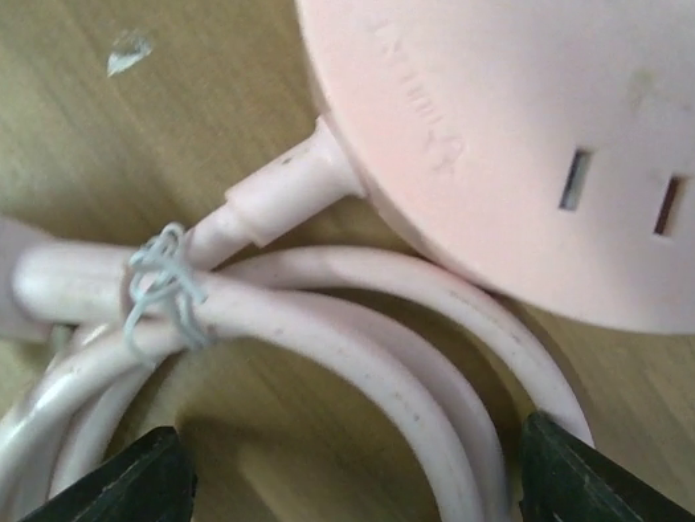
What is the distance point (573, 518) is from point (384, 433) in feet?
0.115

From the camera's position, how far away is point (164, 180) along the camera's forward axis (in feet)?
0.302

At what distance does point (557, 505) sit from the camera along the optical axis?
0.254 feet

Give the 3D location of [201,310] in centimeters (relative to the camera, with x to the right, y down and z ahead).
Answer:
(-2.1, 0.7, 7.6)

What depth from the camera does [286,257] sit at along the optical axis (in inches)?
3.48

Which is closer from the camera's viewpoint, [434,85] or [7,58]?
[434,85]

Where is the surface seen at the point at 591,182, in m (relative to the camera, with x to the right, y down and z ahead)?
(0.032, -0.010, 0.067)

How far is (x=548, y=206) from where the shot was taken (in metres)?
0.067

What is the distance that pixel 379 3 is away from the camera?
0.066 meters

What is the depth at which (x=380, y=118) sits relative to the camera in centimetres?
6.6

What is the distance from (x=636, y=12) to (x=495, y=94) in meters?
0.021

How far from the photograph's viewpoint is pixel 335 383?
9.5 cm

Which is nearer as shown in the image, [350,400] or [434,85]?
[434,85]

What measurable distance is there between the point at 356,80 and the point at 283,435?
0.210 ft

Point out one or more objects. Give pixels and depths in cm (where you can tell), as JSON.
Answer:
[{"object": "thin wire tie", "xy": [164, 302]}, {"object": "round pink socket", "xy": [524, 127], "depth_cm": 6.7}, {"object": "thick rubbery cord", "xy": [366, 353]}]

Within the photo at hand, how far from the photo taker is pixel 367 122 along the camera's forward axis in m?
0.067

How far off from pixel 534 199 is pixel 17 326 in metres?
0.079
